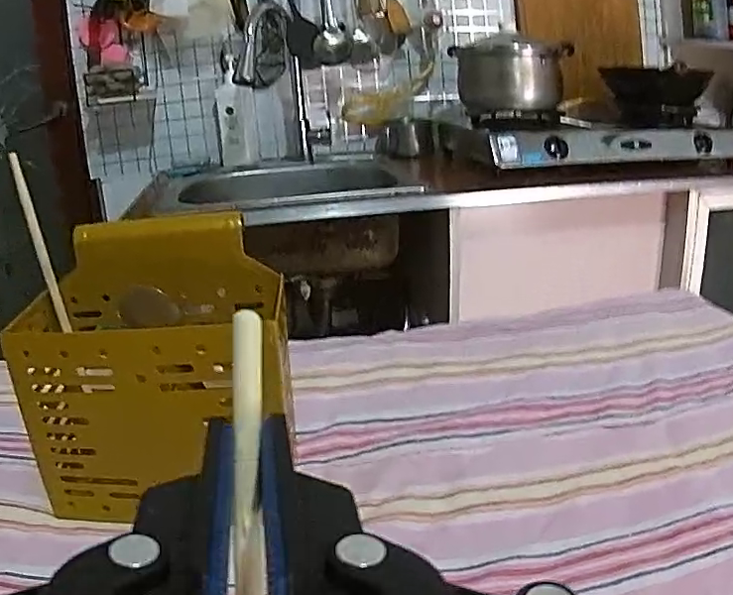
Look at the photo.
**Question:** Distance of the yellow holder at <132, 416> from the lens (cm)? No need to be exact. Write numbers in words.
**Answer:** thirty centimetres

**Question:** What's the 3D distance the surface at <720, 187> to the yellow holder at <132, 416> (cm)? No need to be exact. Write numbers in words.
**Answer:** one hundred thirty-six centimetres

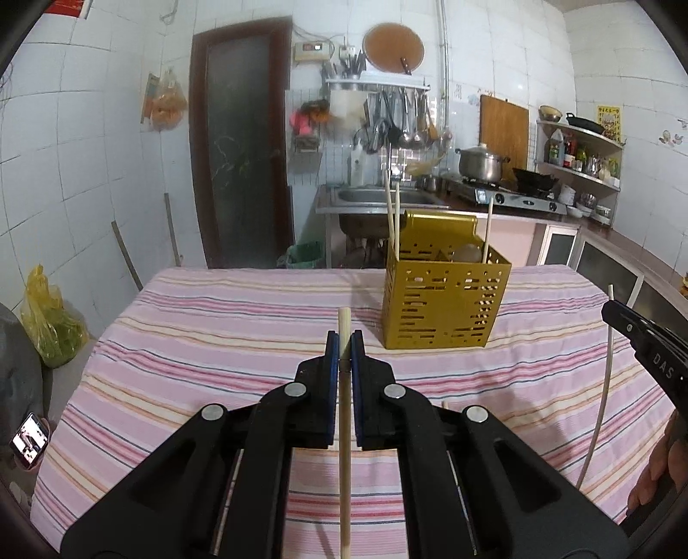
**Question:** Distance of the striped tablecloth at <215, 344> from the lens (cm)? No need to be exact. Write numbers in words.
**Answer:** thirty-three centimetres

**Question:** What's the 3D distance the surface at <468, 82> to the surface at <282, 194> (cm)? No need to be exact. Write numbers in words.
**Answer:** one hundred forty-three centimetres

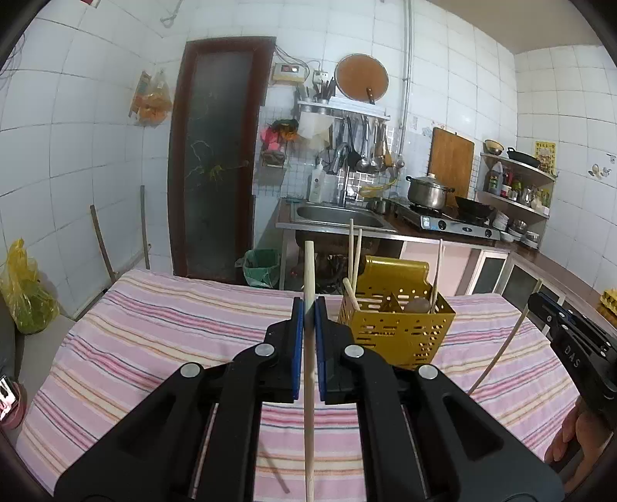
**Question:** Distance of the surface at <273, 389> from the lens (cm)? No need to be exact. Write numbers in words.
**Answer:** six centimetres

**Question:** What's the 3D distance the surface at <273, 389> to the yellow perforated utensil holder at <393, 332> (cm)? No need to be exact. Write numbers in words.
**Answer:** twenty-five centimetres

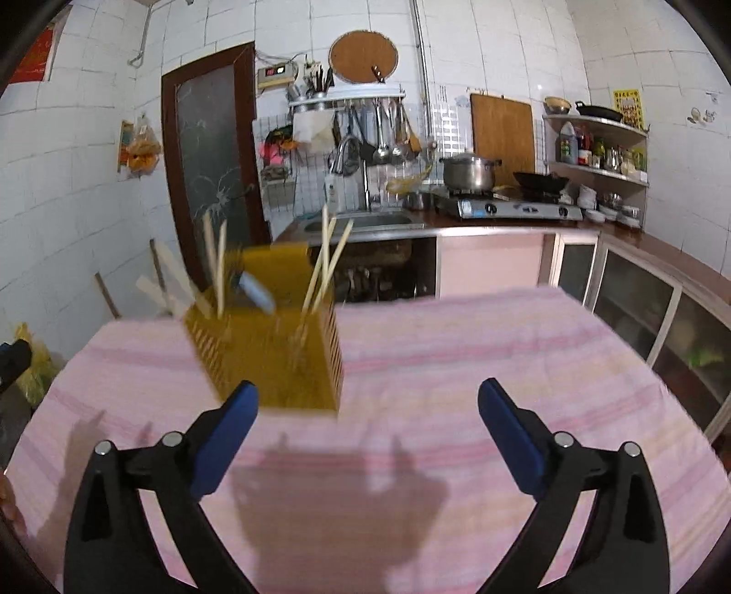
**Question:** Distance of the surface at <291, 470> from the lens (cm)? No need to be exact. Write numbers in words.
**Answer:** twenty-two centimetres

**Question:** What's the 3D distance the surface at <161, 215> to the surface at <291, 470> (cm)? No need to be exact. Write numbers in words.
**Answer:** one hundred eighty-six centimetres

